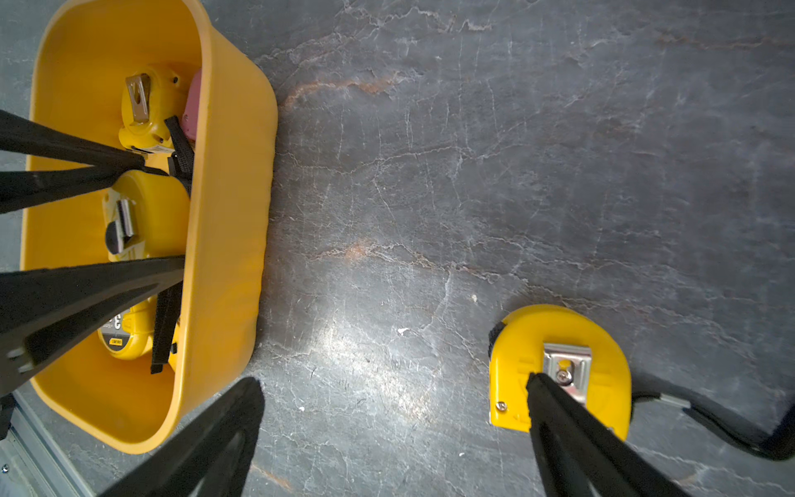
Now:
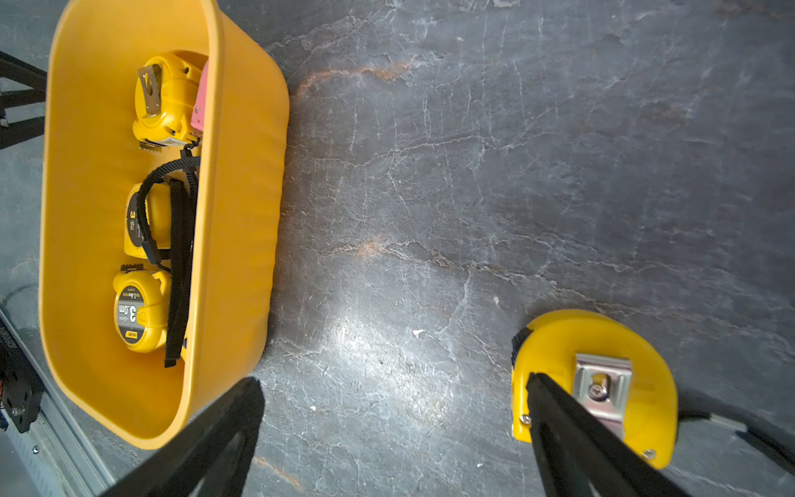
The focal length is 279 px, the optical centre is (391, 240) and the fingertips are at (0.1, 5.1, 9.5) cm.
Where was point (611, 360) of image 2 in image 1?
[574, 347]
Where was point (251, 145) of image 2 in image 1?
[241, 154]
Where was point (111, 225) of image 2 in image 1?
[93, 232]
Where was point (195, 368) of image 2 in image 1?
[186, 371]
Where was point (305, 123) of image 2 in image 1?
[293, 132]
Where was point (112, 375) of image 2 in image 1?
[95, 383]
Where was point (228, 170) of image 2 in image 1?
[219, 178]
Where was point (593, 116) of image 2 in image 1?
[556, 130]
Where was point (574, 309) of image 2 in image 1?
[544, 304]
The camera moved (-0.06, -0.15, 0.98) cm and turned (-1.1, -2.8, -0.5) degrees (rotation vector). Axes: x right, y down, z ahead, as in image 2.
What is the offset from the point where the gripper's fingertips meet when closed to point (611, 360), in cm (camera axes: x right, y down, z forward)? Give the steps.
Match in image 1: (574, 347)
Lens distortion: small
Corrected for the turn = (574, 347) rotated by (1.1, 2.8, 0.5) degrees = (592, 346)
Shift in x = 592 - 611 = -19 px
Pixels from centre = 592 - 391 = 201 px
Depth = (focal length * move right - pixels from centre * move ahead) / shift = (279 * (-0.06) - 201 * 0.98) / (-19) = (-16.74 - 196.98) / (-19) = -213.72 / (-19) = 11.2 cm
Right of the camera ~ 8.9 cm
Down from the camera ~ 4.5 cm
Offset = (right, down, depth) - fingertips = (8.9, 4.5, 11.2) - (0.1, 5.1, 9.5) = (8.8, -0.6, 1.7) cm
Between the fingers? no
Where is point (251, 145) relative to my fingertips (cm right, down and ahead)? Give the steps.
Match in image 1: (241, 154)
Lens distortion: small
Corrected for the turn = (241, 154) rotated by (1.1, 2.8, 0.5) degrees = (258, 149)
Shift in x = 258 - 251 = 7 px, too small to triangulate
Estimated depth ~ 16.3 cm
Right of the camera ~ -8.2 cm
Down from the camera ~ -5.2 cm
Offset = (right, down, depth) - fingertips = (-8.2, -5.2, 16.3) - (0.1, 5.1, 9.5) = (-8.3, -10.3, 6.8) cm
Between the fingers? no
